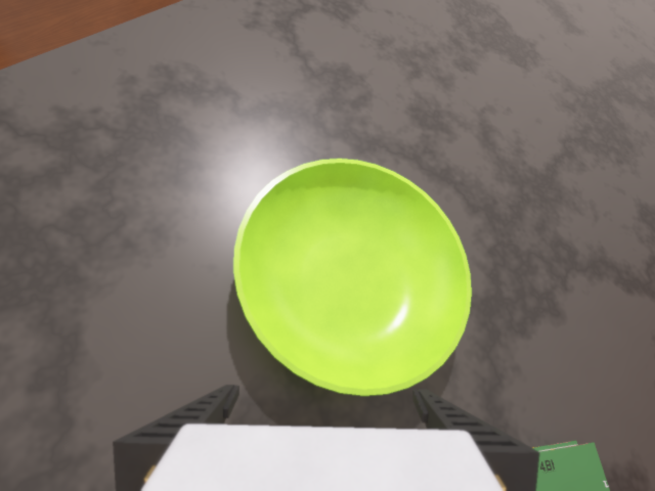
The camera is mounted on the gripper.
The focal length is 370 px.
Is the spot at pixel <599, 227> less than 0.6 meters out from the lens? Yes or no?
Yes
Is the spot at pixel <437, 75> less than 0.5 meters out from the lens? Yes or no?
Yes
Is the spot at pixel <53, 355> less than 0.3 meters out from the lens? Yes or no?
Yes
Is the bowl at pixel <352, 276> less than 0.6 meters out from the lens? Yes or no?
Yes
